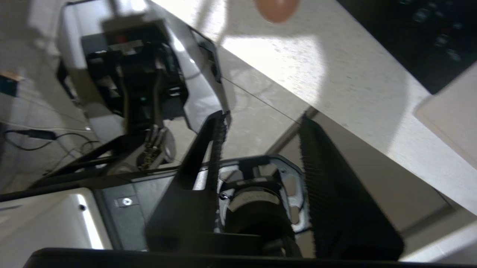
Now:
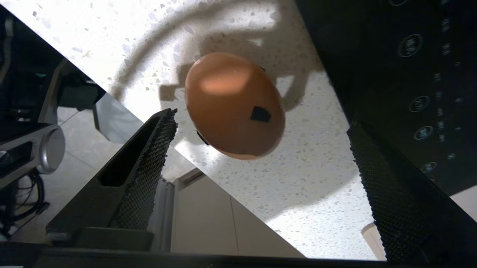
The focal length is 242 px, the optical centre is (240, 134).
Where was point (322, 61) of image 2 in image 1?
out of view
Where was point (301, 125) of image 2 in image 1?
[328, 34]
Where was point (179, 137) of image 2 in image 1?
hidden
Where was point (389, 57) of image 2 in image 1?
out of view
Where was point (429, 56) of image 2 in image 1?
out of view
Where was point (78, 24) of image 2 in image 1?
[209, 18]
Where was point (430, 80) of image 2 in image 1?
out of view
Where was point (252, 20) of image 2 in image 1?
out of view
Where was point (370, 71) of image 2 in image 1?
out of view
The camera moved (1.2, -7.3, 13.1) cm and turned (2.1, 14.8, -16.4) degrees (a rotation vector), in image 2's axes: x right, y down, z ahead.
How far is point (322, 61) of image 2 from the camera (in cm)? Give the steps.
Same point in image 1: out of view, so can't triangulate
Depth by eye: about 12.6 cm
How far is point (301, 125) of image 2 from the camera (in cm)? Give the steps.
Same point in image 1: (328, 34)
Lens distortion: small
Without the rotation = (328, 34) rotated by (-2.1, -14.8, 16.4) degrees = (283, 69)
Parallax in y = 69 - 125 = -56 px
Pixels from centre = 69 - 134 = -65 px
Depth = (focal length * move down - pixels from centre * move ahead) / parallax = (242 * (-7.3) - (-65) * 13.1) / (-56) = (-1766.6 - (-851.5)) / (-56) = -915.1 / (-56) = 16.3 cm
